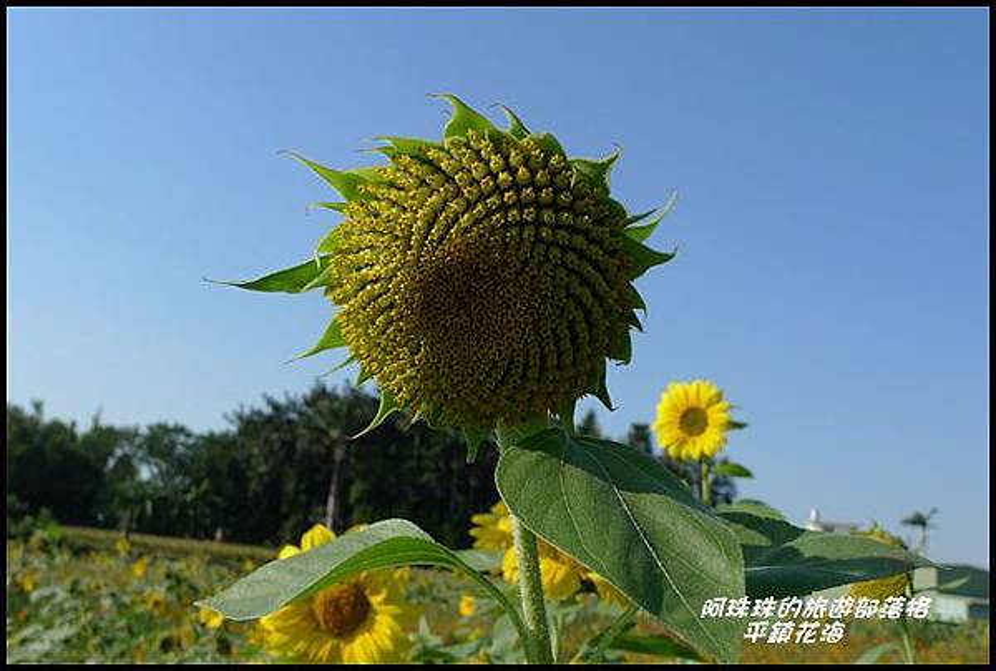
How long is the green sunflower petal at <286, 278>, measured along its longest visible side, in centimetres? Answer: ~5.8 centimetres
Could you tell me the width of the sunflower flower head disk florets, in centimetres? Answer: ~15.2 centimetres
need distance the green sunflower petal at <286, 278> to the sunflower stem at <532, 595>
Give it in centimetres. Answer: ~19.5 centimetres
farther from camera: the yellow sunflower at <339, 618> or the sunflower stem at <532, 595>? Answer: The yellow sunflower
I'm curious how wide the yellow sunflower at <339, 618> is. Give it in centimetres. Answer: ~11.9 centimetres
